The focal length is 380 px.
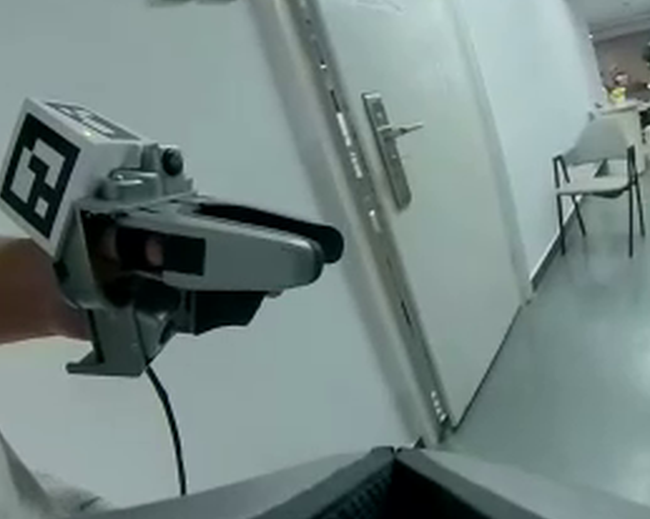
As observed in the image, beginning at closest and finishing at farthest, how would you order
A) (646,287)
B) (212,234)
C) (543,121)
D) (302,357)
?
(212,234) < (302,357) < (646,287) < (543,121)

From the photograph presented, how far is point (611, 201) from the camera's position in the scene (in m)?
2.697

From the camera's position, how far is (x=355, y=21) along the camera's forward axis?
3.592 feet

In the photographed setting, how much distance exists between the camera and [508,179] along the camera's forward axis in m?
1.770

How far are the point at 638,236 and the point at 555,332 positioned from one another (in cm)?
118.6

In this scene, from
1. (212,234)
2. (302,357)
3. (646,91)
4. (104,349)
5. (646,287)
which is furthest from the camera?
(646,91)

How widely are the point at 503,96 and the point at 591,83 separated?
2.994 meters

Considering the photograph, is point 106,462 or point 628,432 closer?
point 106,462

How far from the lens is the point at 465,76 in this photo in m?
1.579

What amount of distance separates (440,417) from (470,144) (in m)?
1.166

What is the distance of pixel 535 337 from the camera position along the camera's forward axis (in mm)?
1609

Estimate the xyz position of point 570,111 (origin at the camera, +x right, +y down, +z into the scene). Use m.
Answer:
(2.168, -1.366, 2.818)

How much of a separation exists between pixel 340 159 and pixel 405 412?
0.874 meters

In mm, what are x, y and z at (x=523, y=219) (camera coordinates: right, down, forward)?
(1098, -231, 1910)

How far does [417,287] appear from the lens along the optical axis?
1.228 metres

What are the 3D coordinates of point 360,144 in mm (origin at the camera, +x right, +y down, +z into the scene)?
(97, -338, 1075)

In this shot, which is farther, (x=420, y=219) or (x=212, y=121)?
(x=420, y=219)

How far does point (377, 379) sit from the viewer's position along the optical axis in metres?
1.162

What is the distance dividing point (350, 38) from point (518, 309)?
5.143 ft

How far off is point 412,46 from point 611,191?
148.0 centimetres

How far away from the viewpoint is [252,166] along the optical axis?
3.013 ft

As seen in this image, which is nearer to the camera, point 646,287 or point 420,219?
point 420,219

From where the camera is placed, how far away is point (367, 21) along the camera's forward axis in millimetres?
1138
